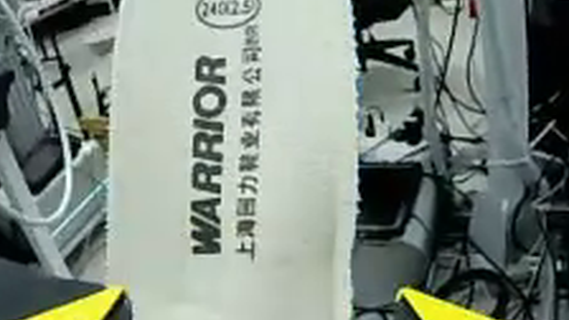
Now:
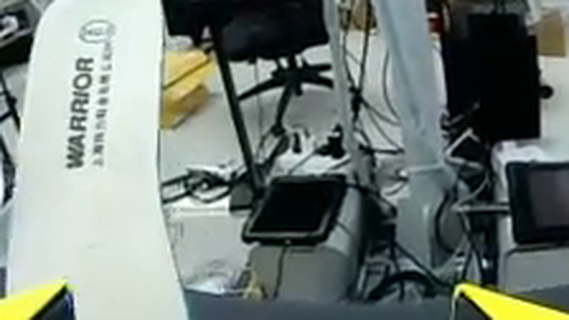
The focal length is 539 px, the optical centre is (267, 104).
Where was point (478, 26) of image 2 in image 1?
[562, 11]
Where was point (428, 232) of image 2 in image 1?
[504, 229]
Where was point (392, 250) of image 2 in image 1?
[464, 245]
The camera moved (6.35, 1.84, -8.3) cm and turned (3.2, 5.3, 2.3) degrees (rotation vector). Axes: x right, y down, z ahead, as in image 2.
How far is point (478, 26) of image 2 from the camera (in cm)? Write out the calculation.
In image 1: (562, 11)
Lens distortion: too large to triangulate
Depth by eye ≈ 136.9 cm
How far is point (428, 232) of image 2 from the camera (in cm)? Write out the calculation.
In image 1: (504, 229)
Lens distortion: too large to triangulate
Depth by eye ≈ 117.8 cm
